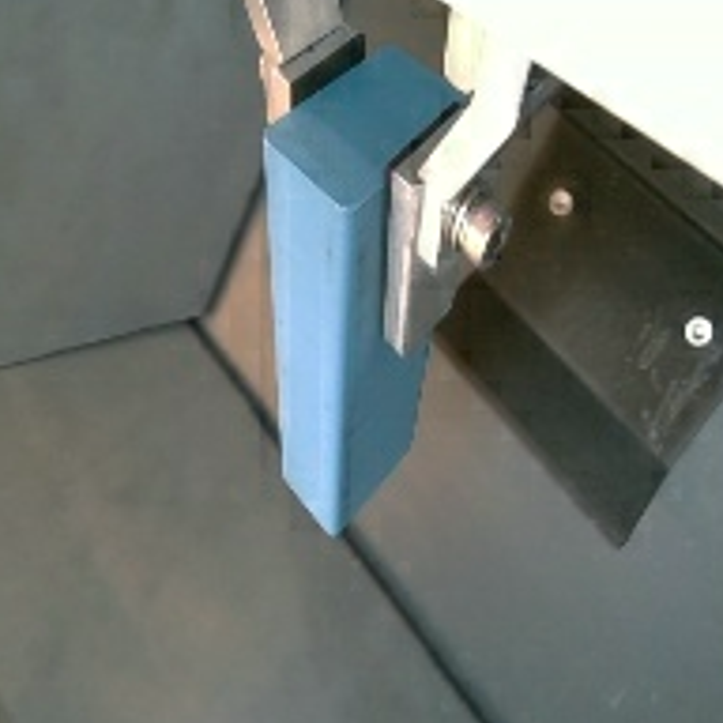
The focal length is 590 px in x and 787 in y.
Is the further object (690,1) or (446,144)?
(446,144)

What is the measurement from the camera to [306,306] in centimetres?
14.0

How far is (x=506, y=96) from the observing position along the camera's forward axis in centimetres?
10.3

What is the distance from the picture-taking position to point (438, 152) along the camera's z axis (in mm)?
113

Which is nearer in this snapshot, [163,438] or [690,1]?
[690,1]

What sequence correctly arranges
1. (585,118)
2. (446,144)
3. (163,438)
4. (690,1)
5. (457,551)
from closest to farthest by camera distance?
(690,1) → (446,144) → (585,118) → (457,551) → (163,438)

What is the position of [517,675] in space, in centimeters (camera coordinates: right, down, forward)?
(8.7, 13.2, 32.8)

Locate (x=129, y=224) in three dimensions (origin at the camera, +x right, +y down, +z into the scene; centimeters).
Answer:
(-15.3, -6.8, 38.3)

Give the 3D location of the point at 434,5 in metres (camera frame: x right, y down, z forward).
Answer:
(0.040, -0.147, 0.326)

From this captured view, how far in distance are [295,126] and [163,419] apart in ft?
0.998

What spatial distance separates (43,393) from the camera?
40.0 centimetres

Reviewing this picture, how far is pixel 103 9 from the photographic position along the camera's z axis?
0.332 m

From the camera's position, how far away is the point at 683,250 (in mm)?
270

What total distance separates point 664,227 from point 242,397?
264mm

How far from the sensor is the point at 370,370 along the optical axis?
0.498 ft

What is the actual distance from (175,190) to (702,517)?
330 mm

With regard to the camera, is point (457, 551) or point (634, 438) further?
point (457, 551)

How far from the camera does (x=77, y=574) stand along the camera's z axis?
35.4 cm

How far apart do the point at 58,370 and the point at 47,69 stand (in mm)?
153

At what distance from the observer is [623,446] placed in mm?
282

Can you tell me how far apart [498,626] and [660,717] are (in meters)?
0.084

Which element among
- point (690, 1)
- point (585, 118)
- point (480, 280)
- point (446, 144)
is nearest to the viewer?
point (690, 1)

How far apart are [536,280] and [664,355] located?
6.5cm
